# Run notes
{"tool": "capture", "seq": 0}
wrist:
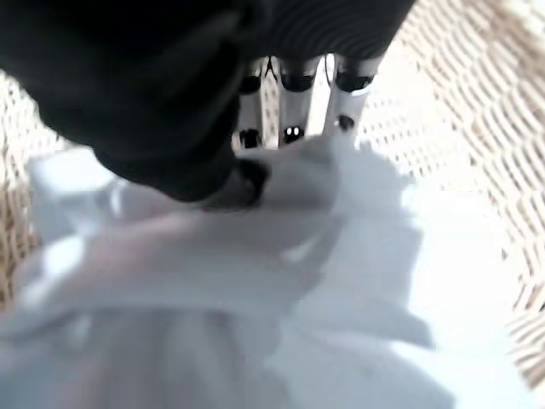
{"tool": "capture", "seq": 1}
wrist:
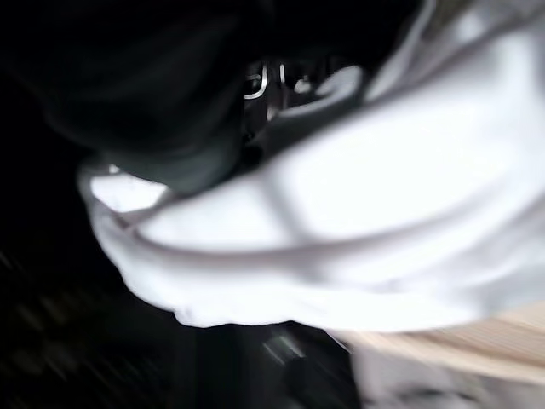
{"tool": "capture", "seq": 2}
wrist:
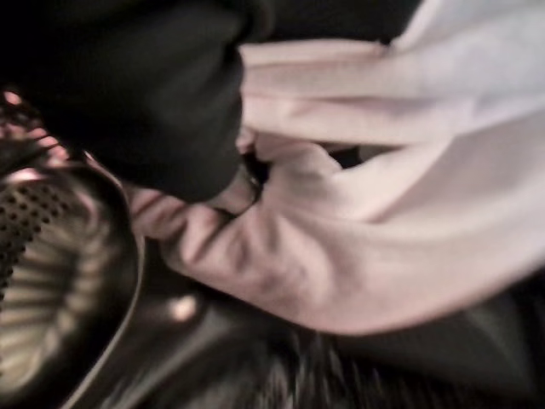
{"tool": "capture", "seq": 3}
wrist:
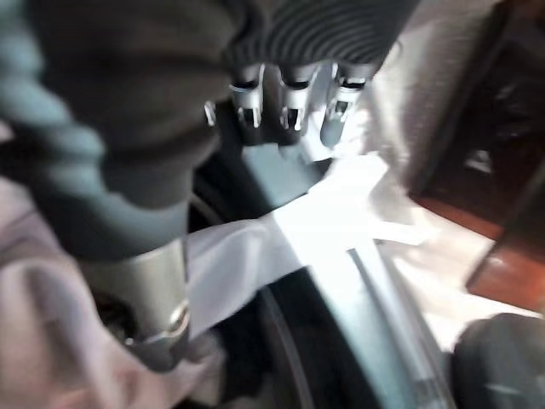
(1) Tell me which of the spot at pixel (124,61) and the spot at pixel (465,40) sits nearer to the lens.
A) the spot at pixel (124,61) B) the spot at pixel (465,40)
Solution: A
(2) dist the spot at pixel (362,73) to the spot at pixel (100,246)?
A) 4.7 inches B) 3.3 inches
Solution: A
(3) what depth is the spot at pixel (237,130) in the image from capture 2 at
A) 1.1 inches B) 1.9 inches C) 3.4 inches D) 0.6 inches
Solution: C
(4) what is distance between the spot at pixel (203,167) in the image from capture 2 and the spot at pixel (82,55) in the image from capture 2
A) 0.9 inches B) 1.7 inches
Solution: B
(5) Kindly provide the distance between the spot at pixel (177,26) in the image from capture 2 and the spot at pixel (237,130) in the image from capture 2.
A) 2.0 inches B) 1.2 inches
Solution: B
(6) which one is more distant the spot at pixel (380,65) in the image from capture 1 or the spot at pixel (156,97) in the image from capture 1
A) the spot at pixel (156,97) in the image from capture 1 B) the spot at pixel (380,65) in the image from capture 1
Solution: B
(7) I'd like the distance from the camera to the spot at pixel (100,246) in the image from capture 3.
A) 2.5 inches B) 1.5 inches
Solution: A
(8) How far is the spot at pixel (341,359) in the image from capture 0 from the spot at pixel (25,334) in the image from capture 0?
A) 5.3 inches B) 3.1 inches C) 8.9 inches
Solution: A
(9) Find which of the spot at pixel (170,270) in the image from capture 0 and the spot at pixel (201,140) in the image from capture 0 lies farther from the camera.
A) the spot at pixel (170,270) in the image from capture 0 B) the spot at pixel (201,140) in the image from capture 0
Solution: A
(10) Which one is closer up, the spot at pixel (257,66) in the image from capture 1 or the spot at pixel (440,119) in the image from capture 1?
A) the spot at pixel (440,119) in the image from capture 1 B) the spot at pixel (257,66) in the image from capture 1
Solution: A
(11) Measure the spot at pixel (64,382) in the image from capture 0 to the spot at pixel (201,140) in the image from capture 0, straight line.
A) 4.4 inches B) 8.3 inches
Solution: A
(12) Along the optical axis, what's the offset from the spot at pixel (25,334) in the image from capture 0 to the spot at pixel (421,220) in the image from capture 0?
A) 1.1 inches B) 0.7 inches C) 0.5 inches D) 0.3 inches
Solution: A
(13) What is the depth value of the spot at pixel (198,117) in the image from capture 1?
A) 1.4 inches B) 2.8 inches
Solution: B
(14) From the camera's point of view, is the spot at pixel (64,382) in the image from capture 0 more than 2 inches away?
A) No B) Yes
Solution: B
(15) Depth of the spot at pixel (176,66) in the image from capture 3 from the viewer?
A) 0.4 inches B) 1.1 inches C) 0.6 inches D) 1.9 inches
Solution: D
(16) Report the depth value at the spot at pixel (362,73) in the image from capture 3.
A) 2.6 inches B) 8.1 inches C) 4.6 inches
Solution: C
